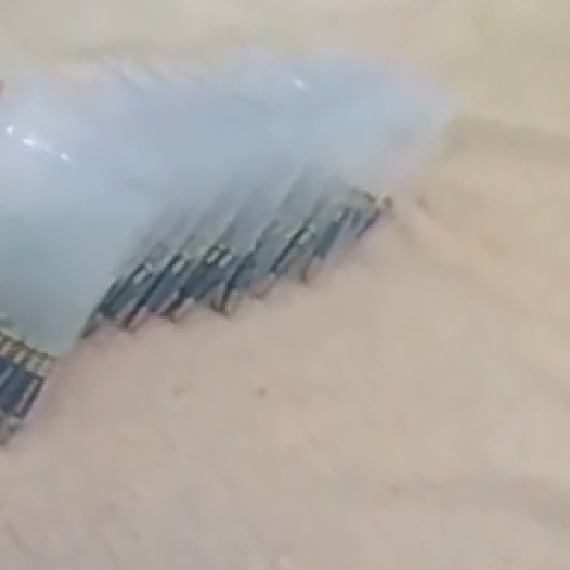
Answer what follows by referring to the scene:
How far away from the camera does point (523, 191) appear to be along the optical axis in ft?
1.947

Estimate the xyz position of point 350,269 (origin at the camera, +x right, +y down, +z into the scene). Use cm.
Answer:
(2.9, -0.7, 54.3)

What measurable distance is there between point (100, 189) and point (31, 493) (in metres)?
0.133

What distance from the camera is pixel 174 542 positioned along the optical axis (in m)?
0.430

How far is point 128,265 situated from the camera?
49.9 centimetres

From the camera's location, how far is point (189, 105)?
1.699 feet

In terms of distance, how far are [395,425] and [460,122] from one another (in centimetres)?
19.5

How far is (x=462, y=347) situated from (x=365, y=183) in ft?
0.317

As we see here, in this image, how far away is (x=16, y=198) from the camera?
0.493 metres

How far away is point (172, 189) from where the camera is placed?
0.509 m

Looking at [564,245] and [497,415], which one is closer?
[497,415]

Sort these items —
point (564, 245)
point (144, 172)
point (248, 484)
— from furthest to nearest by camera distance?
point (564, 245) → point (144, 172) → point (248, 484)

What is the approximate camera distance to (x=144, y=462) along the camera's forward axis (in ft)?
1.481

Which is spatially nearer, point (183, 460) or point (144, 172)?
point (183, 460)

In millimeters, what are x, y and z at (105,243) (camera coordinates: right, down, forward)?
(-73, -17, 495)

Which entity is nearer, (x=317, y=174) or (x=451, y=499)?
(x=451, y=499)

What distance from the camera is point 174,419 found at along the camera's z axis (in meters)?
0.469

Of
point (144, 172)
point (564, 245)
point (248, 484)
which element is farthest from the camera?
point (564, 245)

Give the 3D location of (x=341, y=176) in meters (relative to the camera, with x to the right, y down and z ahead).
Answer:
(0.025, -0.048, 0.554)

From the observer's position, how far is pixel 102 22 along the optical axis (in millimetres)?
659

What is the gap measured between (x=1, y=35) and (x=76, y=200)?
20.4 centimetres

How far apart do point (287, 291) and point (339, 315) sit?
0.088 feet

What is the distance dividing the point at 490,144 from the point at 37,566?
1.046 ft
